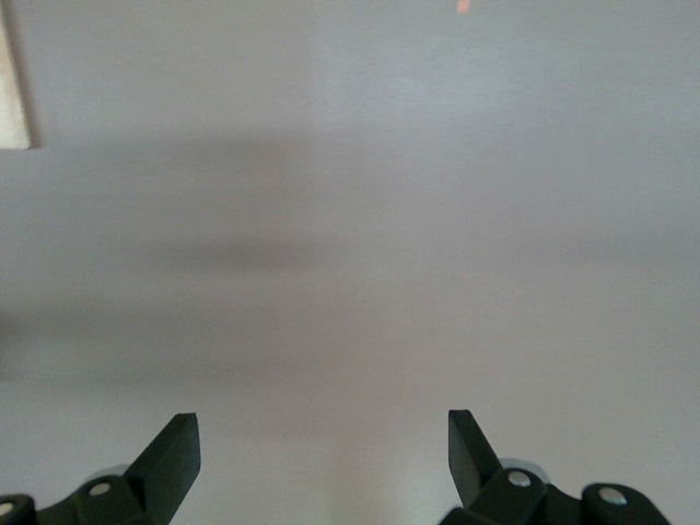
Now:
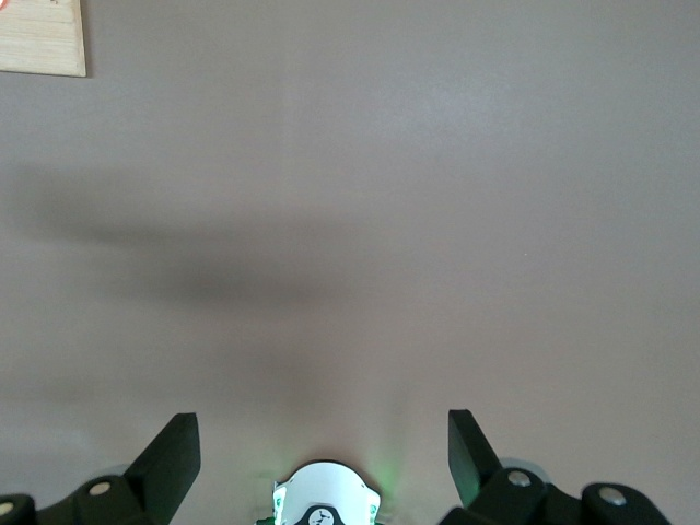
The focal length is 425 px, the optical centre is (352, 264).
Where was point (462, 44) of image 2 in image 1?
[552, 86]
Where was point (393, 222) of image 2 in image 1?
[456, 314]
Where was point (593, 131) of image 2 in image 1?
out of view
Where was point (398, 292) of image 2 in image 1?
[461, 392]
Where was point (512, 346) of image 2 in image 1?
[594, 439]
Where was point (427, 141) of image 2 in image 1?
[501, 214]
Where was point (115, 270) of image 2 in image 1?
[96, 391]
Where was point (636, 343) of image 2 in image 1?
out of view
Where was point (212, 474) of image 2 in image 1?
out of view
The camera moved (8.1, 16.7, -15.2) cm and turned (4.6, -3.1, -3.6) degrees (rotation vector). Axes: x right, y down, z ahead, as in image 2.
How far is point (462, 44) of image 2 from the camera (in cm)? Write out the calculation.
Match in image 1: (552, 86)
Lens distortion: small
With the camera's turn undone = (552, 86) rotated by (-4.6, 3.1, 3.6) degrees = (584, 134)
Parallax in x = 584 - 462 = 122 px
Pixels from centre = 584 - 352 = 232 px
Depth = (focal length · move right - pixels from centre · move ahead) / parallax = (425 · 8.1 - 232 · (-15.2)) / 122 = (3442.5 - (-3526.4)) / 122 = 6968.9 / 122 = 57.1 cm
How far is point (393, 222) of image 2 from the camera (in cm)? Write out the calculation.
Match in image 1: (456, 314)
Lens distortion: small
With the camera's turn undone = (456, 314) rotated by (-4.6, 3.1, 3.6) degrees = (478, 357)
Parallax in y = 357 - 222 = 135 px
Pixels from centre = 357 - 264 = 93 px
Depth = (focal length · move down - pixels from centre · move ahead) / parallax = (425 · 16.7 - 93 · (-15.2)) / 135 = (7097.5 - (-1413.6)) / 135 = 8511.1 / 135 = 63.0 cm
